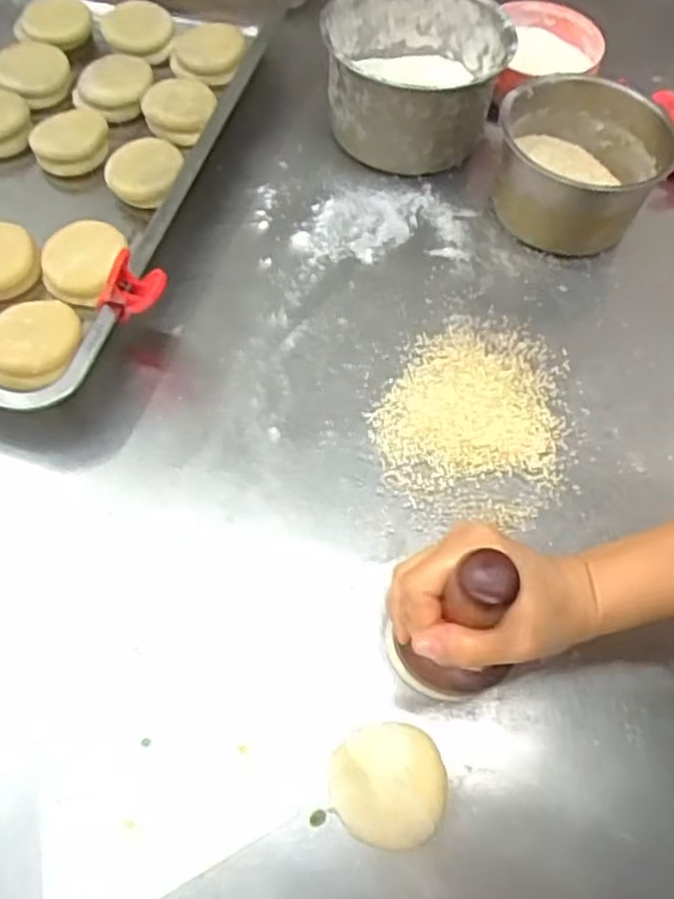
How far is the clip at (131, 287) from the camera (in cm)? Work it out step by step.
Opposite edges: (130, 252), (98, 306)
Actual span ≈ 4.0 cm
Span in pixels = sqrt((130 - 98)^2 + (306 - 252)^2) = 63 px
Focal length ≈ 710 px
Depth = focal length * actual span / span in pixels = 710 * 4.0 / 63 = 45.1 cm
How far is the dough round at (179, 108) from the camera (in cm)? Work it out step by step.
Opposite edges: (193, 78), (158, 137)
Actual span ≈ 5.9 cm
Span in pixels = sqrt((193 - 158)^2 + (137 - 78)^2) = 69 px
Depth = focal length * actual span / span in pixels = 710 * 5.9 / 69 = 60.7 cm
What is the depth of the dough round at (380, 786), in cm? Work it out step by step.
Opposite edges: (389, 721), (389, 850)
Actual span ≈ 6.7 cm
Span in pixels = 850 - 721 = 129 px
Depth = focal length * actual span / span in pixels = 710 * 6.7 / 129 = 36.9 cm
